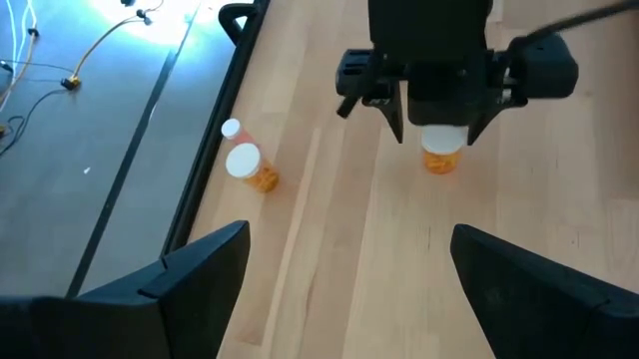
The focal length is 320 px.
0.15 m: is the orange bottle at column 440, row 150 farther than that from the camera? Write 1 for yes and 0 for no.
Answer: 1
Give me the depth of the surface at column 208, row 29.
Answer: 2.012 m
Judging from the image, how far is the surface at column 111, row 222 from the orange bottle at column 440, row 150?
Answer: 1.781 m
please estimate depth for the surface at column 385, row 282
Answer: 0.355 m
